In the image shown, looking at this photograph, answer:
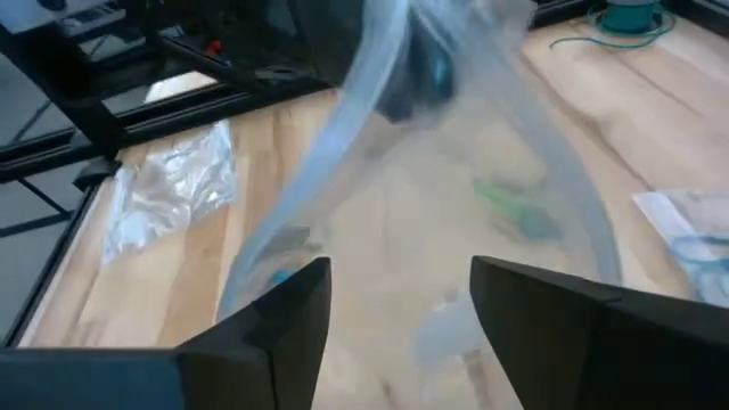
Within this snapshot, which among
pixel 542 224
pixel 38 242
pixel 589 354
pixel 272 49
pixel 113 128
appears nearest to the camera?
pixel 589 354

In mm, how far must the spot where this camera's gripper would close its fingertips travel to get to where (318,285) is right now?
30

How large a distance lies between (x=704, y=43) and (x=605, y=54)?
0.291 ft

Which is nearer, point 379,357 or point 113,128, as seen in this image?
point 379,357

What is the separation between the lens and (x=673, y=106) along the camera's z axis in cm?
33.0

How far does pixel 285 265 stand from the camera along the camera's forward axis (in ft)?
1.01

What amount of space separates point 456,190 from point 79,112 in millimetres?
472

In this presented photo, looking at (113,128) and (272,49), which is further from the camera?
(113,128)

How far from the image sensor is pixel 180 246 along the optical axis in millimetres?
352

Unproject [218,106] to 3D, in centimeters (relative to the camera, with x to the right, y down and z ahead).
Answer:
(-19.6, -13.3, 48.6)

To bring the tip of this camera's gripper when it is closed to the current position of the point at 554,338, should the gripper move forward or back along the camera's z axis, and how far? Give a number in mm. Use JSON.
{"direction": "back", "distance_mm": 44}

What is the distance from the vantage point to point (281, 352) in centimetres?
6.7

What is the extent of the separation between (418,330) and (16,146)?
24.80 inches

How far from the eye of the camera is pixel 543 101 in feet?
1.23

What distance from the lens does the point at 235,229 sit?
1.151 ft

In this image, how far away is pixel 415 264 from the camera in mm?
282

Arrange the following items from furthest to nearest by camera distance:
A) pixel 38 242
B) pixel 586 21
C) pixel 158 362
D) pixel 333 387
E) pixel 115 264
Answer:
pixel 586 21 > pixel 38 242 > pixel 115 264 > pixel 333 387 > pixel 158 362

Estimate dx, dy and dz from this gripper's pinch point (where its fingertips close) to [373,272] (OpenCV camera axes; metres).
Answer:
(-0.005, 0.032, 0.177)

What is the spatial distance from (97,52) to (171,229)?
293mm

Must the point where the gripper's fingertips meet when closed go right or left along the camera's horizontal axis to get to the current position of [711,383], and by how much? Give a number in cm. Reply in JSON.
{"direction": "right", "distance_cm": 2.4}

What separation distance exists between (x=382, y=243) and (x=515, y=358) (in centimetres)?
22.6

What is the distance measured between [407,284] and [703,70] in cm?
36.0

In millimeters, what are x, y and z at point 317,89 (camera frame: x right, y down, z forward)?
(-65, -155, 486)

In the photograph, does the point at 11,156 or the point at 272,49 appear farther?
the point at 11,156

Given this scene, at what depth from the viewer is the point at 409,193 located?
0.33 m

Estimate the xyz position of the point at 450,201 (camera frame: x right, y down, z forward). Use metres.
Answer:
(0.071, -0.005, 0.314)

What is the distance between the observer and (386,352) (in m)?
0.24
